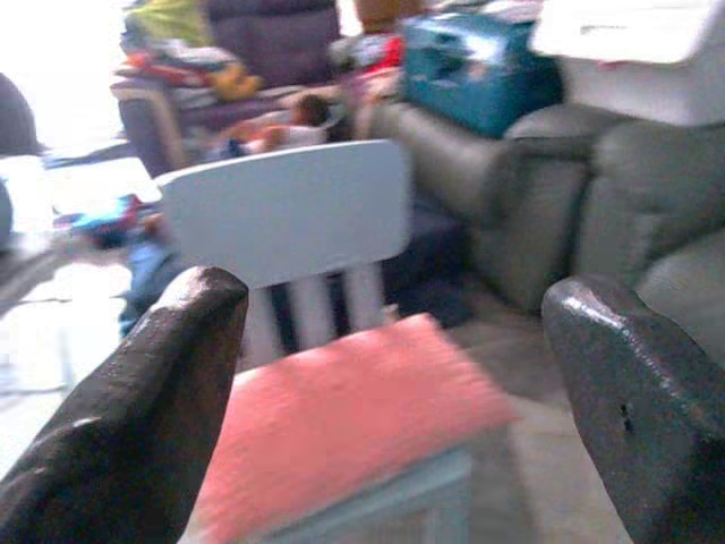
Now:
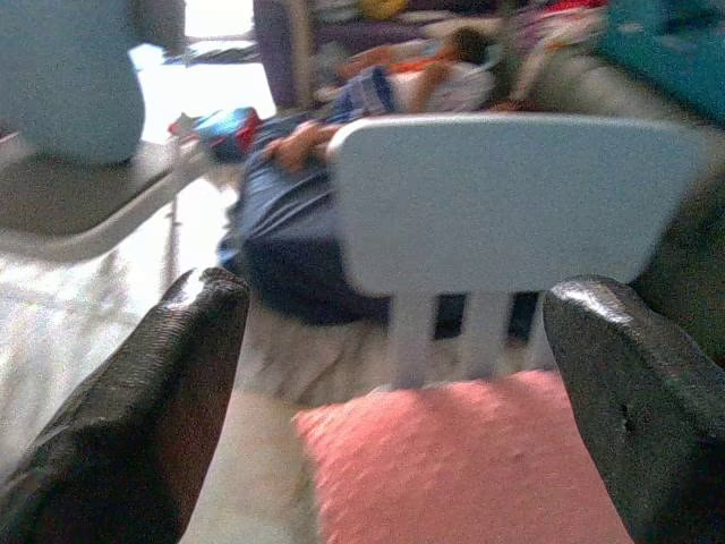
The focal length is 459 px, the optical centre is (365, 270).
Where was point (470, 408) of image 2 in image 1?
[309, 364]
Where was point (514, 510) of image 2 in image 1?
[340, 418]
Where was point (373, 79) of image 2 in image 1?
[229, 149]
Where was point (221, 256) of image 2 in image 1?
[121, 325]
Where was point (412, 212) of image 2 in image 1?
[229, 231]
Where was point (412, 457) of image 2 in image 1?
[265, 403]
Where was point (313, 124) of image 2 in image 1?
hidden
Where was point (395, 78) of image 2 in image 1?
[248, 145]
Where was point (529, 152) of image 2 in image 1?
[298, 175]
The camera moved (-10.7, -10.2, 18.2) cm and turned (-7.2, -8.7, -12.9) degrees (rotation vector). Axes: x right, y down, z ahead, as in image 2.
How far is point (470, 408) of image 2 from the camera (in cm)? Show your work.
Match in image 1: (309, 364)
Lens distortion: small
Without the rotation = (309, 364) rotated by (7.2, 8.7, 12.9) degrees = (366, 298)
Shift in y = 298 - 408 = -110 px
Pixels from centre = 298 - 270 = 28 px
Depth = (focal length * move down - pixels from centre * move ahead) / shift = (459 * (-10.2) - 28 * 18.2) / (-110) = (-4681.8 - 509.6) / (-110) = -5191.4 / (-110) = 47.2 cm
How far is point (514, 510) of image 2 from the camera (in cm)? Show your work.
Match in image 1: (340, 418)
Lens distortion: small
Without the rotation = (340, 418) rotated by (7.2, 8.7, 12.9) degrees = (384, 355)
Shift in y = 355 - 510 = -155 px
Pixels from centre = 355 - 270 = 85 px
Depth = (focal length * move down - pixels from centre * move ahead) / shift = (459 * (-10.2) - 85 * 18.2) / (-155) = (-4681.8 - 1547) / (-155) = -6228.8 / (-155) = 40.2 cm
